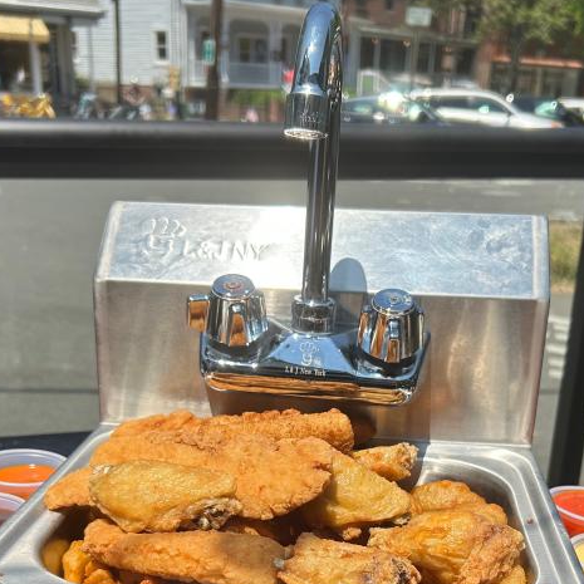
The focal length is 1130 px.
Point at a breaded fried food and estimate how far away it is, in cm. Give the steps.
Location: (253, 425)
Opposite edges: (122, 422), (351, 427)
Apparent size = √((351 - 122)² + (427 - 422)²) = 229 px
Real size ≈ 12.8 cm
Distance = focal length · real size / apparent size = 1130 · 12.8 / 229 = 63.2 cm
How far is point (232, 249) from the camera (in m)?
0.717
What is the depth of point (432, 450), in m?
0.707
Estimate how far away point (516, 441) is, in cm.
71.4
